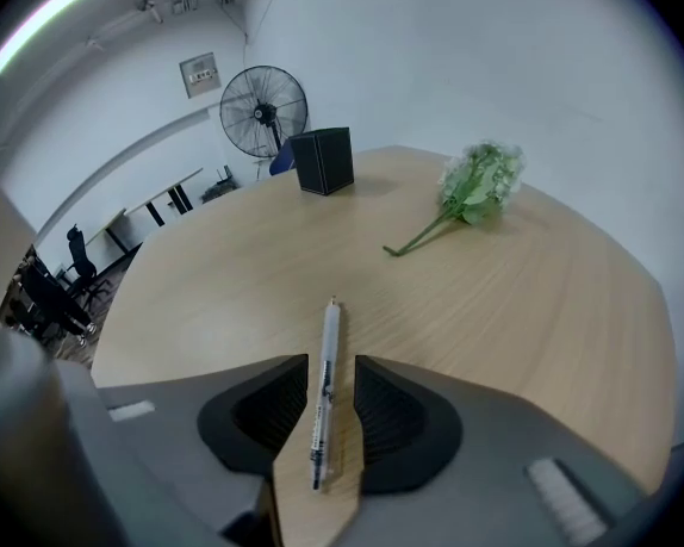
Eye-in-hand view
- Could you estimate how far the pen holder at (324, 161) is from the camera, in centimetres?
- 30.3 centimetres
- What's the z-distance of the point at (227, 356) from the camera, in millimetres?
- 149 millimetres
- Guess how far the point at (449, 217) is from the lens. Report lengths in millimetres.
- 258 millimetres
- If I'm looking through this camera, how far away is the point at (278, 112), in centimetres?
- 111.5 centimetres
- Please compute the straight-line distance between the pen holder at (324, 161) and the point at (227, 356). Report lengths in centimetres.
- 34.0 centimetres
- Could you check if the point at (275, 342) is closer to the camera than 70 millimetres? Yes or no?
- no
